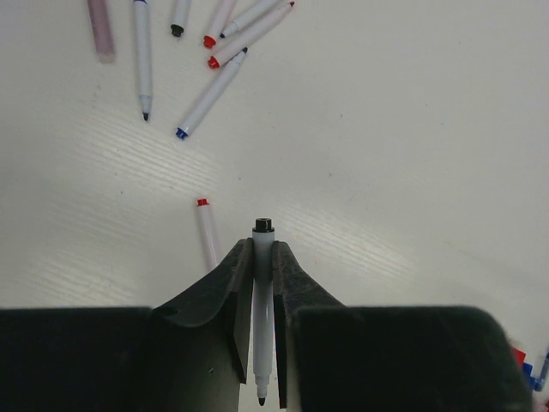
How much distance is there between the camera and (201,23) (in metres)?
0.253

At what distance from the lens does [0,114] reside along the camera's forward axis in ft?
0.725

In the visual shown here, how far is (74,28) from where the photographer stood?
0.230 m

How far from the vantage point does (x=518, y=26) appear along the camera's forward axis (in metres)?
0.329

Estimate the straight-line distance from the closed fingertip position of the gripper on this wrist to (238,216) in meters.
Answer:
0.119

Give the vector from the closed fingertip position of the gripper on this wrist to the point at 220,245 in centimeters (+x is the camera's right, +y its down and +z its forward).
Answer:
(-3.9, 1.0, 11.3)

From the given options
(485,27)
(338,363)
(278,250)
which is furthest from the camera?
(485,27)

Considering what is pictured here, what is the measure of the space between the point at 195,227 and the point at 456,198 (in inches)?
9.55

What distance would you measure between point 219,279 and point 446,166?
0.285 m

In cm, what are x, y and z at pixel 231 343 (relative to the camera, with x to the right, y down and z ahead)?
(-0.9, 2.7, 6.9)

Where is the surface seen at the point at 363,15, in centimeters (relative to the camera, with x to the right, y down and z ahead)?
(7.4, -16.8, 28.7)

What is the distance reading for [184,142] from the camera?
252mm

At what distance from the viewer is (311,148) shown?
0.914ft

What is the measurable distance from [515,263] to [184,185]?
1.086ft

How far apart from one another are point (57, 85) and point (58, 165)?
55 millimetres

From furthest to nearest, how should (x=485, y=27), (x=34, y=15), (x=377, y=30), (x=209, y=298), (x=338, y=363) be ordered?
(x=485, y=27)
(x=377, y=30)
(x=34, y=15)
(x=209, y=298)
(x=338, y=363)

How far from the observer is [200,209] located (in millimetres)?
254

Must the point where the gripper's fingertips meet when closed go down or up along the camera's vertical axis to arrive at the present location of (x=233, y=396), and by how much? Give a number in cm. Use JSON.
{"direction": "down", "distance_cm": 2.5}

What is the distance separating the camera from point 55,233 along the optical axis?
0.760 ft

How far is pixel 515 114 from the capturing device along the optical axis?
1.088 feet

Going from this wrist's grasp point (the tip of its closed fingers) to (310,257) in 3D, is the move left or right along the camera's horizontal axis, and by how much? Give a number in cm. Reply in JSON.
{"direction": "right", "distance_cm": 3.4}

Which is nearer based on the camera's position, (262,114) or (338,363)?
(338,363)

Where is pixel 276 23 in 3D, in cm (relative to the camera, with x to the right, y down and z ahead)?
(0.0, -14.9, 26.6)

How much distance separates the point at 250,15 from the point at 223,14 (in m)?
0.020

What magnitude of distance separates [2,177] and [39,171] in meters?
0.022

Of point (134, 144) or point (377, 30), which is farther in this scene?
point (377, 30)

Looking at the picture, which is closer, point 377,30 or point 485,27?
point 377,30
